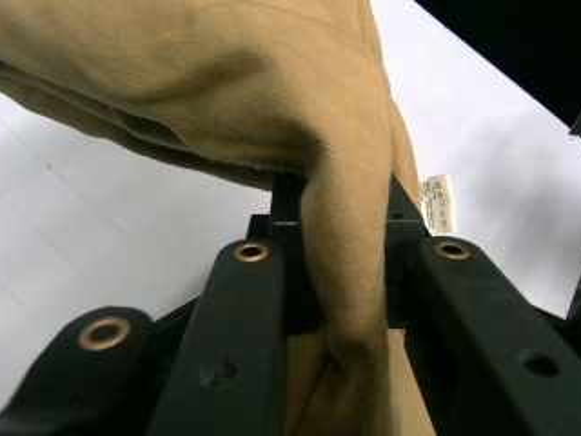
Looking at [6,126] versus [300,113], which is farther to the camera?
[6,126]

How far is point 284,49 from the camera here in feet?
0.28

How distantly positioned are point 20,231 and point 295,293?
0.669 feet

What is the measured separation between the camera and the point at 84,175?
248 mm

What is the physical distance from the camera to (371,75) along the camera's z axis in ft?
0.32

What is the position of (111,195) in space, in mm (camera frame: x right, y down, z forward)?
(-110, -14, 247)

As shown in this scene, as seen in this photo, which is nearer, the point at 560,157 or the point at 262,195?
the point at 262,195

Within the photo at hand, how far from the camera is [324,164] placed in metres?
0.08

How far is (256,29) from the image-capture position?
84mm

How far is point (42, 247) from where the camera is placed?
0.22 meters

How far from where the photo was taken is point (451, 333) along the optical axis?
0.06 m

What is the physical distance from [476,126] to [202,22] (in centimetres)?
36.2

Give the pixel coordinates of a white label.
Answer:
(438, 200)

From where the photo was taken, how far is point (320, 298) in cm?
8.3

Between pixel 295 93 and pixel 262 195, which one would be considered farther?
pixel 262 195

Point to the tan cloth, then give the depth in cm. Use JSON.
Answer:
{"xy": [345, 246], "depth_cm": 7.9}

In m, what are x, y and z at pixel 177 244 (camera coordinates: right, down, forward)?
(-0.069, 0.016, 0.246)

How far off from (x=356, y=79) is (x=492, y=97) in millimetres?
381

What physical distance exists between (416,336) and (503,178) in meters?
0.33
